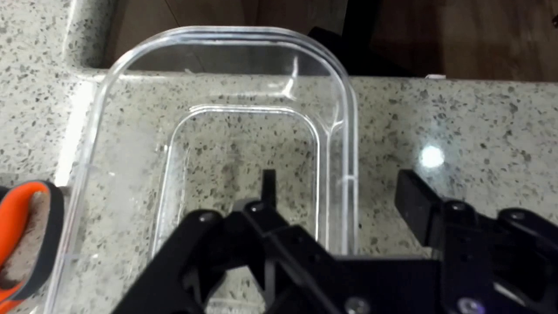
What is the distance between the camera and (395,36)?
4.005 feet

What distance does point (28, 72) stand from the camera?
23.2 centimetres

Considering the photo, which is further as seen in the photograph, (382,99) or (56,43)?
(56,43)

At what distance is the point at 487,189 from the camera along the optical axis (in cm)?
19.3

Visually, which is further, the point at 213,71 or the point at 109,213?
the point at 213,71

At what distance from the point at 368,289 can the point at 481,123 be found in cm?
17.7

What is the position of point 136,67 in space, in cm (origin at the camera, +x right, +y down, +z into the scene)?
(-10.4, -6.5, 23.1)

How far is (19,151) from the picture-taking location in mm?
214

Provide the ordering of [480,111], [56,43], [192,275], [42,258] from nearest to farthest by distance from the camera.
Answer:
[192,275] < [42,258] < [480,111] < [56,43]

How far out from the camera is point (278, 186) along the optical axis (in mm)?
200

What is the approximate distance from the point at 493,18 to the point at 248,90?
140.4cm

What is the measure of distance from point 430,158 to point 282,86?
0.352 feet

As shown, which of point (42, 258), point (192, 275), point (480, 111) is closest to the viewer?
point (192, 275)

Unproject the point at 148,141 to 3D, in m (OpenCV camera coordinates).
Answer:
(-0.088, -0.011, 0.213)

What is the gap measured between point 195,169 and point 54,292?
10.5 cm

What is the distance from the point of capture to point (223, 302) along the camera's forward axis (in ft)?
0.600

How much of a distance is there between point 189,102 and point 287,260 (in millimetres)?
162

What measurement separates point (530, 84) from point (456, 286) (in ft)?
0.656

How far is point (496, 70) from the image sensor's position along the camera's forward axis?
116.1 cm

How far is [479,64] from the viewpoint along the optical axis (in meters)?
1.173

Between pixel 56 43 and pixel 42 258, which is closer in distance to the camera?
pixel 42 258

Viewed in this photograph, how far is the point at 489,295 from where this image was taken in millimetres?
72

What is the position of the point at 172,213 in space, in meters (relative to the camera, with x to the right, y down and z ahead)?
(-0.067, 0.035, 0.198)
